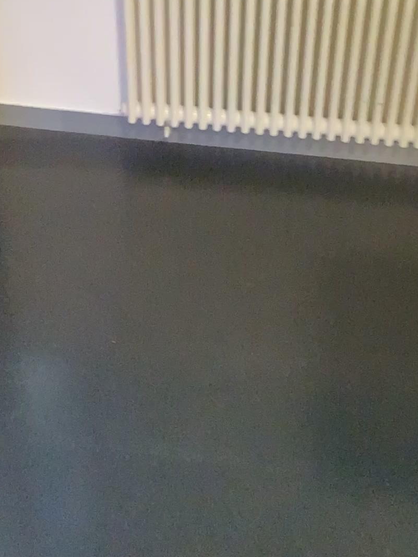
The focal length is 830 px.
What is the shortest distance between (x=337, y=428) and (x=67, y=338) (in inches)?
26.0

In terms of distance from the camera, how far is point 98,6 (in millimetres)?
2531

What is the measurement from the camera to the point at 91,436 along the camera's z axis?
1756mm

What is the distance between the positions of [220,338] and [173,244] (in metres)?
0.41

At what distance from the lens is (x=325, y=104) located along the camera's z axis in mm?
2532

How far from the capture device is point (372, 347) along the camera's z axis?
6.52ft

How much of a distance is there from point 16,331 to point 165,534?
662 mm

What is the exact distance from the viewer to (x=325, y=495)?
165 cm

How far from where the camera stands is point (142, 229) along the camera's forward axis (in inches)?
93.3

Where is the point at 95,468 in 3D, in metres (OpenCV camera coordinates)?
(-0.22, 0.37, 1.69)

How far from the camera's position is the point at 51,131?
110 inches

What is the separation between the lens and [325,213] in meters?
2.45

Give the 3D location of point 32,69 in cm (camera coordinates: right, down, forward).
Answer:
(-58, -69, 273)

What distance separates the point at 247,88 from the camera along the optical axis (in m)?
2.54

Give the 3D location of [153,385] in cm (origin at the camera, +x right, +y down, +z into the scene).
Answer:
(-12, 23, 187)
